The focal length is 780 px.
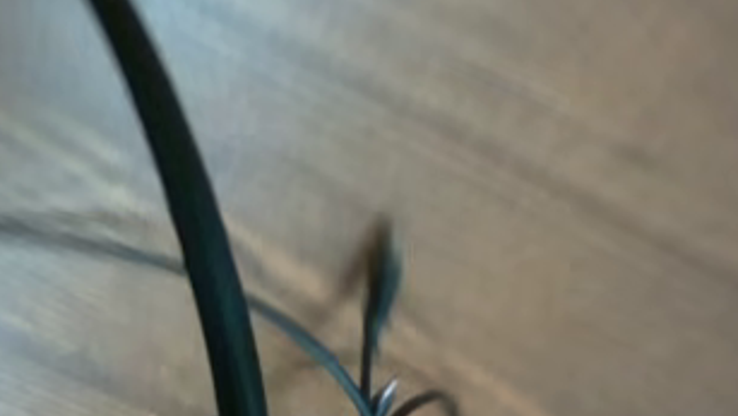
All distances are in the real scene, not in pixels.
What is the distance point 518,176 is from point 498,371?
0.10m

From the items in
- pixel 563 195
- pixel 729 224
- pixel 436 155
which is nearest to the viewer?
pixel 436 155

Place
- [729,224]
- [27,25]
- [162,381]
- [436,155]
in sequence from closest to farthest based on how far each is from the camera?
[27,25] < [162,381] < [436,155] < [729,224]

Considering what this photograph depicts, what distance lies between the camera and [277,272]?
30.2 cm

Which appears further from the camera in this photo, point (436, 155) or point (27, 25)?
point (436, 155)

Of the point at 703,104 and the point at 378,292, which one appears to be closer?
the point at 378,292

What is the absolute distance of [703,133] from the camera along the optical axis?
14.97 inches

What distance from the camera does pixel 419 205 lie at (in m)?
0.32

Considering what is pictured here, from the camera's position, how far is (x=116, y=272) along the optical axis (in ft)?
0.89

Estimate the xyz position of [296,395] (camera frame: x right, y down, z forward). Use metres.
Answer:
(-0.031, 0.078, 0.326)

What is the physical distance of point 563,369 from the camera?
39.2cm

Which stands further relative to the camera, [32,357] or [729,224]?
[729,224]

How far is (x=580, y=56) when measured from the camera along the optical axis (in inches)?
13.12

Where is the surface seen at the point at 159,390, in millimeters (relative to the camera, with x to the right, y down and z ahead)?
(-81, 71, 296)

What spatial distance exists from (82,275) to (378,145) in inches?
4.73

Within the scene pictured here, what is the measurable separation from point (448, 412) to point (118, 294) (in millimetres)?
168

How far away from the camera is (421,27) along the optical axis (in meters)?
0.29

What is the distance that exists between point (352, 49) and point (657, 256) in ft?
0.65

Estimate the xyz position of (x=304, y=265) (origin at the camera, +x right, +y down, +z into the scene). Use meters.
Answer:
(-0.026, 0.022, 0.307)

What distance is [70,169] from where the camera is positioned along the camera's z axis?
25.2cm

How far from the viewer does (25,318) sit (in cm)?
26.2

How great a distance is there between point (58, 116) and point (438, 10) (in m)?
0.14

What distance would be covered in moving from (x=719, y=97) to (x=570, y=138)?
8.3 centimetres
